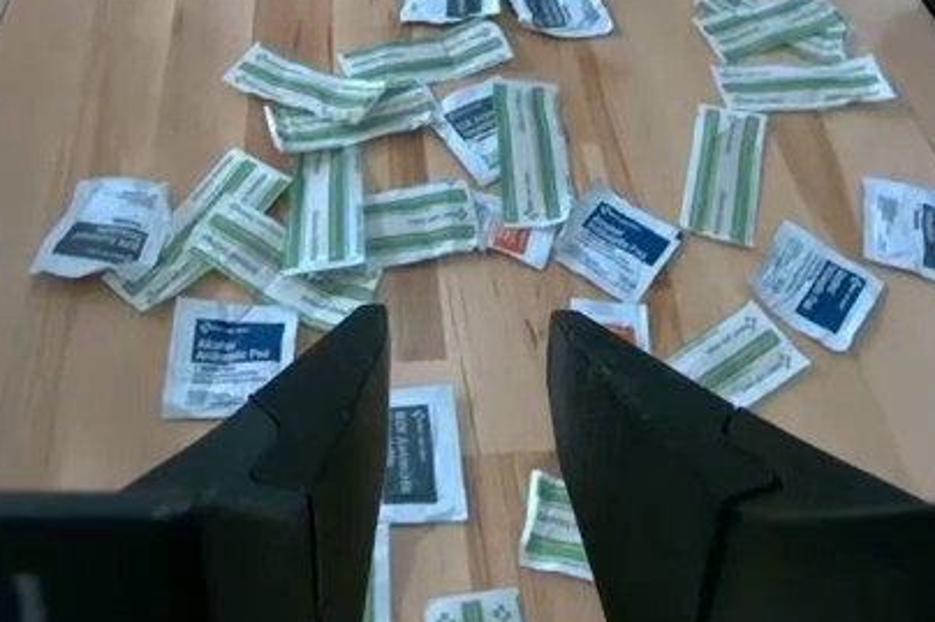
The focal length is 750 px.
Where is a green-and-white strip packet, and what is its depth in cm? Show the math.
Position in the image: (725, 160)
Opposite edges: (687, 169), (761, 181)
Size in pixels = √((761 - 687)² + (181 - 169)²) = 75 px
Physical size ≈ 3.6 cm
Depth = focal length × physical size / size in pixels = 750 × 3.6 / 75 = 36.0 cm
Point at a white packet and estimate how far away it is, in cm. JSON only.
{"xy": [818, 290], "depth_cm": 33.2}
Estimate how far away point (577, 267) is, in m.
0.332
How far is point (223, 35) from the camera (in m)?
0.405
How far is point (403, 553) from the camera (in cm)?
26.1
